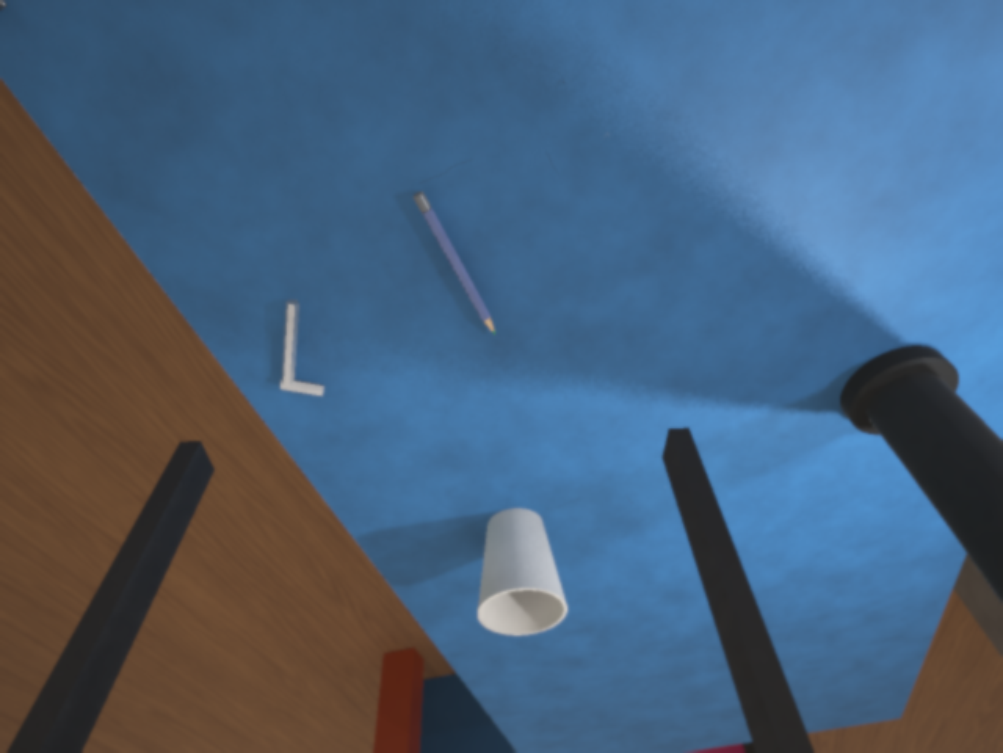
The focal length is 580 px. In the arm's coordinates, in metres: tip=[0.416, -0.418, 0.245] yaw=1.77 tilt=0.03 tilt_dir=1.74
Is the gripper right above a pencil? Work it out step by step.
Pencil: pixel (452, 258)
Spot straight below the gripper: (452, 107)
Offset right in the picture ≈ -0.007 m
Offset up in the picture ≈ -0.097 m
Picture right, in the arm's axes = (cos(yaw), sin(yaw)) = (cos(1.77), sin(1.77)) = (-0.198, 0.980)
Picture up, in the arm's axes = (-sin(yaw), cos(yaw)) = (-0.980, -0.198)
Move = offset right × picture right + offset up × picture up = -0.007 × (-0.198, 0.980) + (-0.097) × (-0.980, -0.198) = (0.096, 0.012) m
Target = tip + move = (0.416, -0.418) + (0.096, 0.012) = (0.512, -0.406) m
Length of the move = √(0.096² + 0.012²) = 0.097 m
Lined up (within 0.02 m)? 0.097 ≥ 0.02, so no
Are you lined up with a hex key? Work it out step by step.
Hex key: pixel (290, 353)
Spot straight below the gripper: (452, 107)
Offset right in the picture ≈ -0.138 m
Offset up in the picture ≈ -0.174 m
Picture right, in the arm's axes = (cos(yaw), sin(yaw)) = (cos(1.77), sin(1.77)) = (-0.198, 0.980)
Picture up, in the arm's axes = (-sin(yaw), cos(yaw)) = (-0.980, -0.198)
Move = offset right × picture right + offset up × picture up = -0.138 × (-0.198, 0.980) + (-0.174) × (-0.980, -0.198) = (0.198, -0.101) m
Target = tip + move = (0.416, -0.418) + (0.198, -0.101) = (0.614, -0.519) m
Length of the move = √(0.198² + (-0.101)²) = 0.222 m
Lined up (within 0.02 m)? 0.222 ≥ 0.02, so no
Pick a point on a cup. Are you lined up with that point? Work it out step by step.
Cup: pixel (519, 568)
Spot straight below the gripper: (452, 107)
Offset right in the picture ≈ 0.035 m
Offset up in the picture ≈ -0.381 m
Picture right, in the arm's axes = (cos(yaw), sin(yaw)) = (cos(1.77), sin(1.77)) = (-0.198, 0.980)
Picture up, in the arm's axes = (-sin(yaw), cos(yaw)) = (-0.980, -0.198)
Move = offset right × picture right + offset up × picture up = 0.035 × (-0.198, 0.980) + (-0.381) × (-0.980, -0.198) = (0.366, 0.110) m
Target = tip + move = (0.416, -0.418) + (0.366, 0.110) = (0.782, -0.308) m
Length of the move = √(0.366² + 0.110²) = 0.382 m
Lined up (within 0.02 m)? 0.382 ≥ 0.02, so no
